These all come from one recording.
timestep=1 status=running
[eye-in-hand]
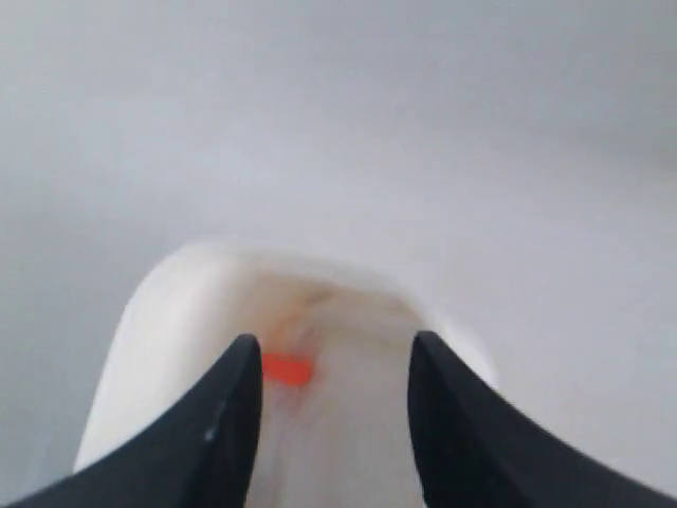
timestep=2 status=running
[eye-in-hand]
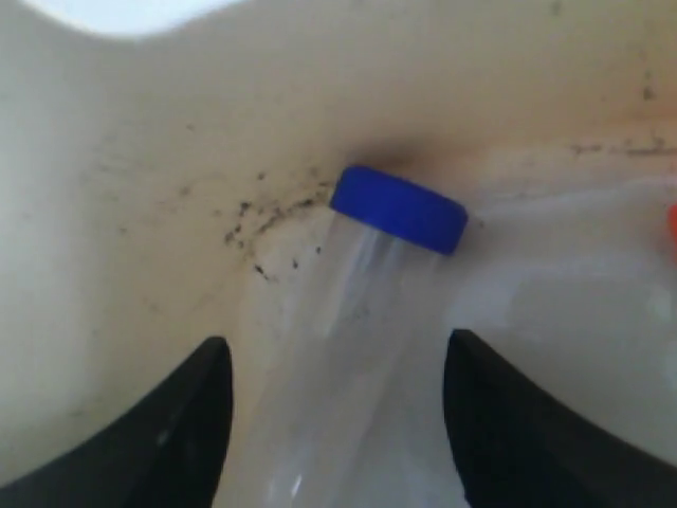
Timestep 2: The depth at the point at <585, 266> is 13 cm.
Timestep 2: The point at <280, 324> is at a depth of 16 cm.
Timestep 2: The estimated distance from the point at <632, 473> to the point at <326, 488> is 11 cm.
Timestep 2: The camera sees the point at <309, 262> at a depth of 16 cm.
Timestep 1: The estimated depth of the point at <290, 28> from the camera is 44 cm.
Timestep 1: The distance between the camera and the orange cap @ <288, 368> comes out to 35 cm.
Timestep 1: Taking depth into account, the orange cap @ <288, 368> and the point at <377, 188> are 14 cm apart.
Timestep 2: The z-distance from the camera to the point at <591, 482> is 6 cm.
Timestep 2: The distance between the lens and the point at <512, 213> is 14 cm.
